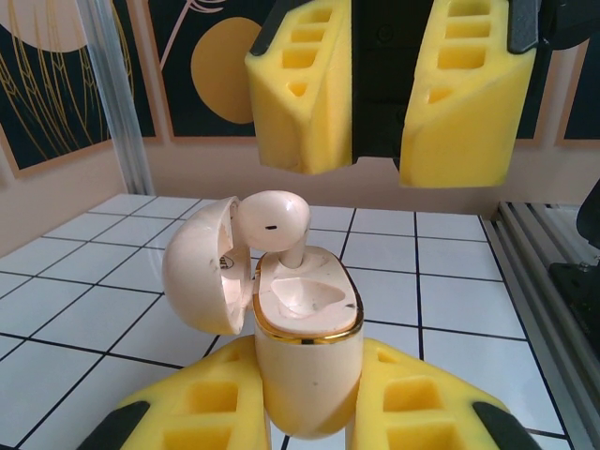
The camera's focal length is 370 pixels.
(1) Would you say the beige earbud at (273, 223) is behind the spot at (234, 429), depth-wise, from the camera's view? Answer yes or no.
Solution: yes
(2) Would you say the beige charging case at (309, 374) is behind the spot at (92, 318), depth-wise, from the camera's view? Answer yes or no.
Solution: no
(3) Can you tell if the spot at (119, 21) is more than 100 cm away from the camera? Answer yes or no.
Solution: no
